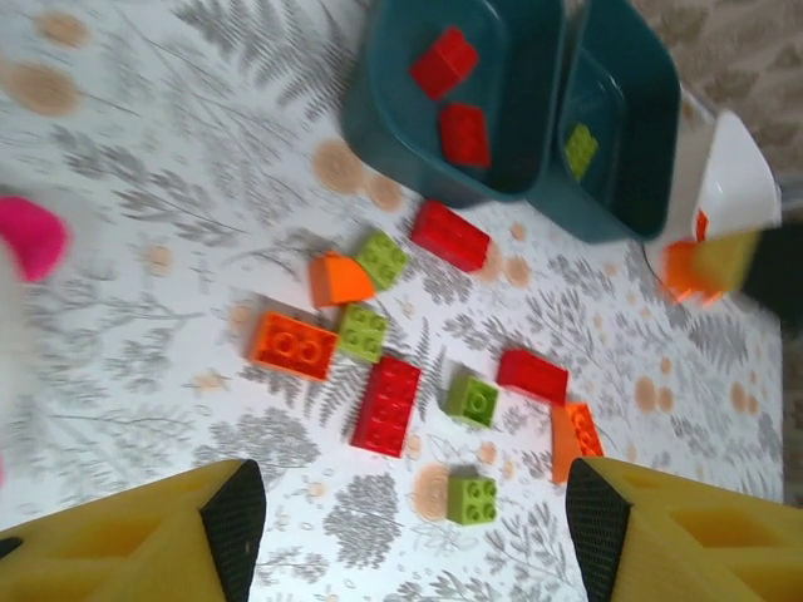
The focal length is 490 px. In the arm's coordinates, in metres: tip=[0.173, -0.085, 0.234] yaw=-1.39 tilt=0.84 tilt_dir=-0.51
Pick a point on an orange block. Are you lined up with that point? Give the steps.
Orange block: at (339, 279)
Where the gripper would land if lowered straight down: (185, 415)
Offset right in the image ≈ 0.080 m
Offset up in the image ≈ 0.083 m
Image right, in the arm's axes = (cos(yaw), sin(yaw)) = (cos(-1.39), sin(-1.39)) = (0.180, -0.984)
Image up, in the arm's axes = (-sin(yaw), cos(yaw)) = (0.984, 0.180)
Move = offset right × image right + offset up × image up = 0.080 × (0.180, -0.984) + 0.083 × (0.984, 0.180) = (0.096, -0.064) m
New position = tip + move = (0.173, -0.085) + (0.096, -0.064) = (0.269, -0.149) m
Length of the move = √(0.096² + (-0.064)²) = 0.115 m
Lined up (within 0.02 m)? 0.115 ≥ 0.02, so no
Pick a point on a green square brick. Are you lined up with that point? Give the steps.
Green square brick: at (472, 496)
Where the gripper would land if lowered straight down: (185, 415)
Offset right in the image ≈ 0.193 m
Offset up in the image ≈ -0.065 m
Image right, in the arm's axes = (cos(yaw), sin(yaw)) = (cos(-1.39), sin(-1.39)) = (0.180, -0.984)
Image up, in the arm's axes = (-sin(yaw), cos(yaw)) = (0.984, 0.180)
Move = offset right × image right + offset up × image up = 0.193 × (0.180, -0.984) + (-0.065) × (0.984, 0.180) = (-0.029, -0.202) m
New position = tip + move = (0.173, -0.085) + (-0.029, -0.202) = (0.144, -0.287) m
Length of the move = √((-0.029)² + (-0.202)²) = 0.204 m
Lined up (within 0.02 m)? 0.204 ≥ 0.02, so no
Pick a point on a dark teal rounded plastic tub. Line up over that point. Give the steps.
Dark teal rounded plastic tub: at (520, 138)
Where the gripper would land if lowered straight down: (185, 415)
Offset right in the image ≈ 0.240 m
Offset up in the image ≈ 0.218 m
Image right, in the arm's axes = (cos(yaw), sin(yaw)) = (cos(-1.39), sin(-1.39)) = (0.180, -0.984)
Image up, in the arm's axes = (-sin(yaw), cos(yaw)) = (0.984, 0.180)
Move = offset right × image right + offset up × image up = 0.240 × (0.180, -0.984) + 0.218 × (0.984, 0.180) = (0.258, -0.197) m
New position = tip + move = (0.173, -0.085) + (0.258, -0.197) = (0.431, -0.282) m
Length of the move = √(0.258² + (-0.197)²) = 0.325 m
Lined up before moving (within 0.02 m)? 0.325 ≥ 0.02, so no
